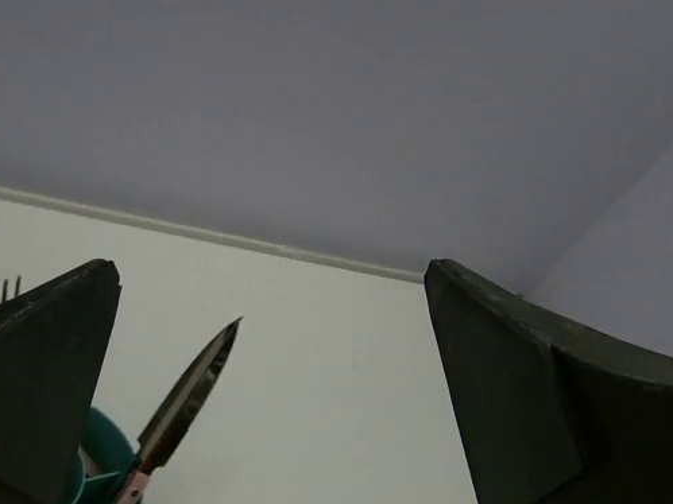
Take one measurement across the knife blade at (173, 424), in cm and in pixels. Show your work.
Actual size ~ 2.5 cm
Opposite edges: (155, 413), (186, 432)
Apparent size = sqrt((186 - 155)**2 + (432 - 413)**2) = 36 px
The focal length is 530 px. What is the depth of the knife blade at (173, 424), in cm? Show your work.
Distance from the camera = focal length * actual size / apparent size = 530 * 2.5 / 36 = 36.8 cm
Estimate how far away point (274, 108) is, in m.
0.69
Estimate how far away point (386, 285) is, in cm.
86.7
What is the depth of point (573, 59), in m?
0.74
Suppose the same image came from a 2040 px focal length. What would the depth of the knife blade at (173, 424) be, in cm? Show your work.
Distance from the camera = focal length * actual size / apparent size = 2040 * 2.5 / 36 = 141.7 cm
